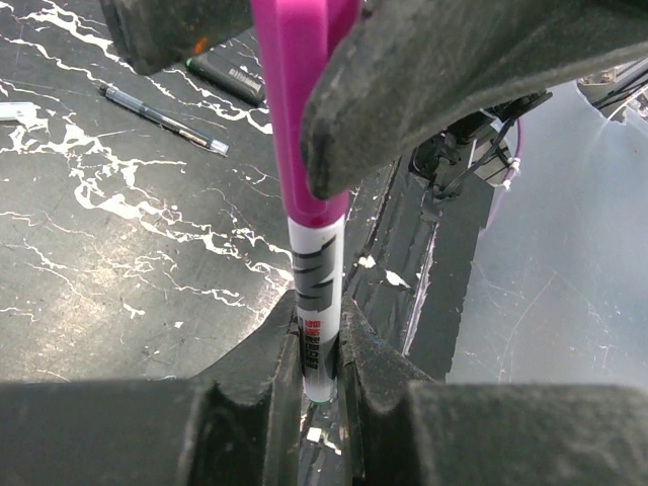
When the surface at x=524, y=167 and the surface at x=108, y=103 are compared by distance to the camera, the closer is the surface at x=108, y=103.
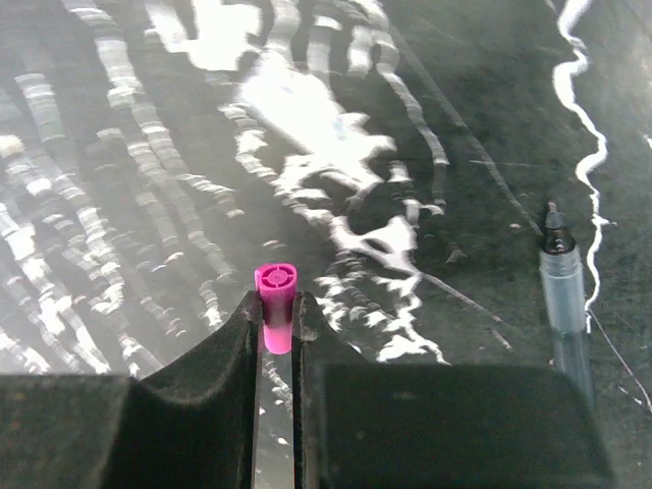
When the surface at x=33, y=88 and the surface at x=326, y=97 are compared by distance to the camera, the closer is the surface at x=326, y=97.
